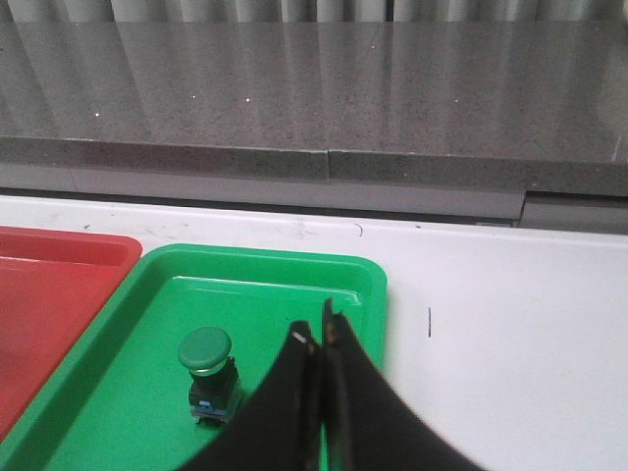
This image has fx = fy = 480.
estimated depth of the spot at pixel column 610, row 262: 518 millimeters
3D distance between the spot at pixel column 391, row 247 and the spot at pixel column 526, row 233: 161 millimeters
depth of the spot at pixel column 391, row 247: 557 millimeters
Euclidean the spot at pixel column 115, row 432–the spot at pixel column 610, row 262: 505 millimeters
